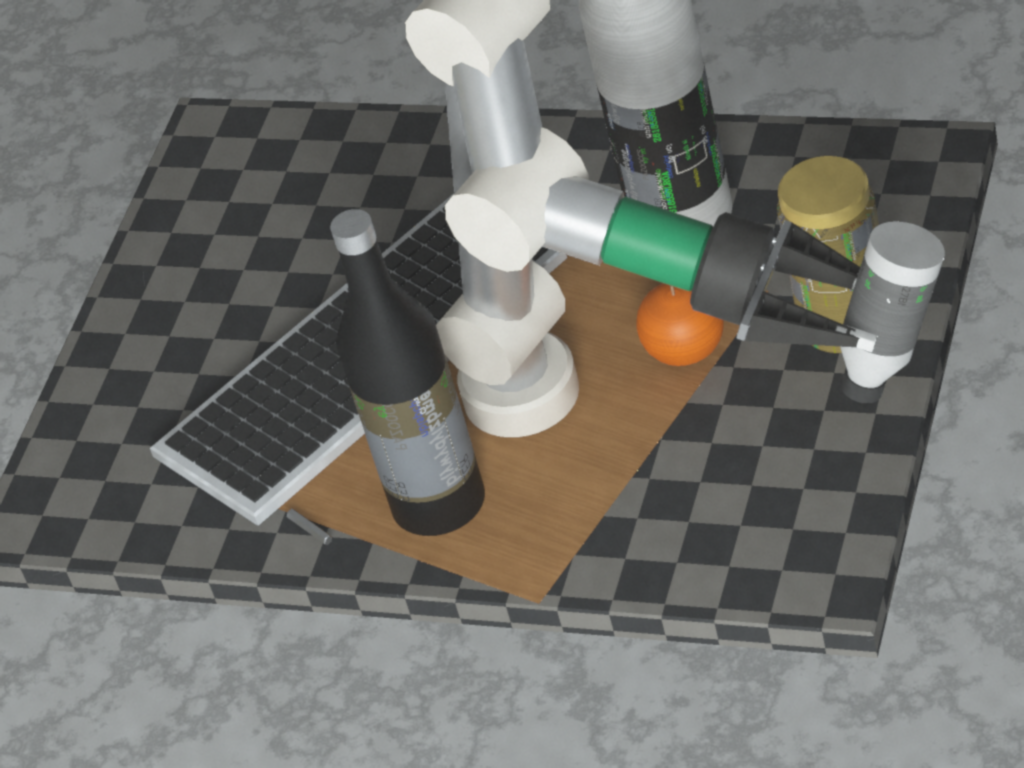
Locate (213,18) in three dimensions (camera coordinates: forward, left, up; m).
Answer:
(4.278, 0.384, 0.470)

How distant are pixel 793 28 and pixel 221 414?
60.19 inches

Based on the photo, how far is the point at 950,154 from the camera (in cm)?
277.0

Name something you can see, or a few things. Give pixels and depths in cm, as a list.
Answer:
- bottle [889,304]: 228.0 cm

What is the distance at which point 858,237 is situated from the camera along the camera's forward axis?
2.547m

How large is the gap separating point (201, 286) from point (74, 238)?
122.8cm

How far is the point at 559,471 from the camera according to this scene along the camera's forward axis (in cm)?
260.7

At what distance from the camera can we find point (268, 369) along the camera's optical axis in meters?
2.726

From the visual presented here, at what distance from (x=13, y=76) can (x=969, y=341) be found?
4.451 feet

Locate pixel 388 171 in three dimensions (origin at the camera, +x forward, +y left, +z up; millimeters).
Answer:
(2894, 107, 185)

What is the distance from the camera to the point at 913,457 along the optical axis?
2.546 meters

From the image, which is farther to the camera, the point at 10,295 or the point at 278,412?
the point at 10,295

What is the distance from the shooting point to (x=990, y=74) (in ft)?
12.849

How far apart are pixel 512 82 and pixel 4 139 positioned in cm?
197.5

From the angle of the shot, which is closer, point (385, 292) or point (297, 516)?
point (385, 292)

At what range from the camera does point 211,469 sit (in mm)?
2663

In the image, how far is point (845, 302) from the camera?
258.8 cm

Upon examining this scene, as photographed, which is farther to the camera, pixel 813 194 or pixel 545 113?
pixel 545 113
